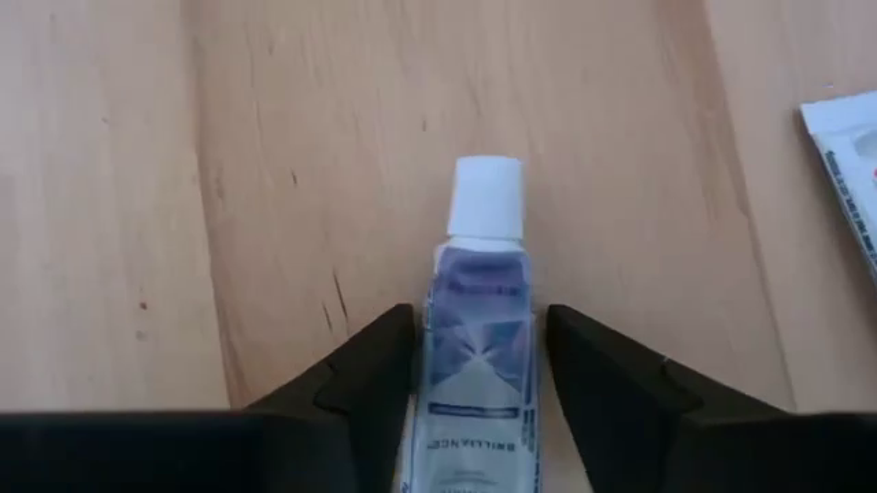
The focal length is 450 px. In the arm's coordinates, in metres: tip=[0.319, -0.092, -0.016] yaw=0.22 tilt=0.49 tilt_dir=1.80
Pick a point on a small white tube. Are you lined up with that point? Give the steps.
Small white tube: pixel (477, 348)
Spot straight below the gripper: (483, 328)
Gap right in the picture ≈ -0.003 m
Gap up in the picture ≈ -0.002 m
Picture right, in the arm's axes = (cos(yaw), sin(yaw)) = (cos(0.22), sin(0.22)) = (0.976, 0.218)
Picture up, in the arm's axes = (-sin(yaw), cos(yaw)) = (-0.218, 0.976)
Move = gap right · picture right + gap up · picture up = -0.003 · (0.976, 0.218) + (-0.002) · (-0.218, 0.976) = (-0.002, -0.003) m
Goal = tip + move = (0.319, -0.092) + (-0.002, -0.003) = (0.317, -0.095) m
Distance to move = √((-0.002)² + (-0.003)²) = 0.004 m
Lined up (within 0.02 m)? 0.004 < 0.02, so yes
